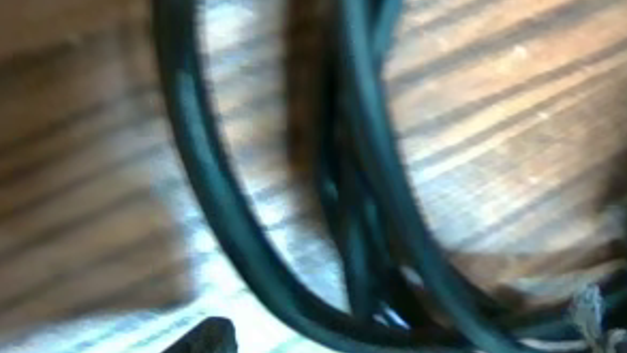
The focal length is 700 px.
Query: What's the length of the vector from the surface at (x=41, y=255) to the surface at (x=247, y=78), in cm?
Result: 3.5 cm
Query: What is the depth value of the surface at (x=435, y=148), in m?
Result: 0.114 m
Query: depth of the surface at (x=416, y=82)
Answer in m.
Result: 0.108 m
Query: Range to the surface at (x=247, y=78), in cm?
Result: 9.9 cm
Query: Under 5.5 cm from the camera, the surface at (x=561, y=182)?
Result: no
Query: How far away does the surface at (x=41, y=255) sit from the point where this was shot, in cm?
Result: 9.9 cm
